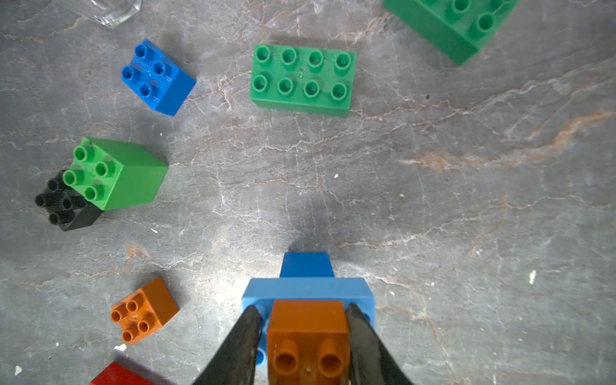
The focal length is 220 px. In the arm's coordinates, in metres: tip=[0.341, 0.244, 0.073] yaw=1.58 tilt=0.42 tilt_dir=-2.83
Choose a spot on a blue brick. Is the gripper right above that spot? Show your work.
Blue brick: pixel (306, 265)
Where the gripper would land: (303, 314)
Offset right in the picture ≈ -0.004 m
Offset up in the picture ≈ 0.002 m
Picture right, in the arm's axes = (cos(yaw), sin(yaw)) = (cos(1.58), sin(1.58)) = (-0.009, 1.000)
Picture up, in the arm's axes = (-sin(yaw), cos(yaw)) = (-1.000, -0.009)
Move = offset right × picture right + offset up × picture up = -0.004 × (-0.009, 1.000) + 0.002 × (-1.000, -0.009) = (-0.002, -0.004) m
Goal = tip + move = (0.341, 0.244) + (-0.002, -0.004) = (0.339, 0.240) m
Length of the move = √((-0.002)² + (-0.004)²) = 0.004 m
Lined up (within 0.02 m)? 0.004 < 0.02, so yes
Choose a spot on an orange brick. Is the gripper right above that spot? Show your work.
Orange brick: pixel (308, 329)
Where the gripper would land: (303, 314)
Offset right in the picture ≈ 0.004 m
Offset up in the picture ≈ 0.003 m
Picture right, in the arm's axes = (cos(yaw), sin(yaw)) = (cos(1.58), sin(1.58)) = (-0.009, 1.000)
Picture up, in the arm's axes = (-sin(yaw), cos(yaw)) = (-1.000, -0.009)
Move = offset right × picture right + offset up × picture up = 0.004 × (-0.009, 1.000) + 0.003 × (-1.000, -0.009) = (-0.003, 0.004) m
Goal = tip + move = (0.341, 0.244) + (-0.003, 0.004) = (0.338, 0.248) m
Length of the move = √((-0.003)² + 0.004²) = 0.005 m
Lined up (within 0.02 m)? 0.005 < 0.02, so yes
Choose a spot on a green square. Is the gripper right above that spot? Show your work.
Green square: pixel (116, 173)
Where the gripper would land: (303, 314)
Offset right in the picture ≈ -0.117 m
Offset up in the picture ≈ 0.058 m
Picture right, in the arm's axes = (cos(yaw), sin(yaw)) = (cos(1.58), sin(1.58)) = (-0.009, 1.000)
Picture up, in the arm's axes = (-sin(yaw), cos(yaw)) = (-1.000, -0.009)
Move = offset right × picture right + offset up × picture up = -0.117 × (-0.009, 1.000) + 0.058 × (-1.000, -0.009) = (-0.057, -0.118) m
Goal = tip + move = (0.341, 0.244) + (-0.057, -0.118) = (0.284, 0.126) m
Length of the move = √((-0.057)² + (-0.118)²) = 0.131 m
Lined up (within 0.02 m)? 0.131 ≥ 0.02, so no
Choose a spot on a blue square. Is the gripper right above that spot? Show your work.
Blue square: pixel (157, 76)
Where the gripper would land: (303, 314)
Offset right in the picture ≈ -0.105 m
Offset up in the picture ≈ 0.119 m
Picture right, in the arm's axes = (cos(yaw), sin(yaw)) = (cos(1.58), sin(1.58)) = (-0.009, 1.000)
Picture up, in the arm's axes = (-sin(yaw), cos(yaw)) = (-1.000, -0.009)
Move = offset right × picture right + offset up × picture up = -0.105 × (-0.009, 1.000) + 0.119 × (-1.000, -0.009) = (-0.118, -0.106) m
Goal = tip + move = (0.341, 0.244) + (-0.118, -0.106) = (0.223, 0.138) m
Length of the move = √((-0.118)² + (-0.106)²) = 0.159 m
Lined up (within 0.02 m)? 0.159 ≥ 0.02, so no
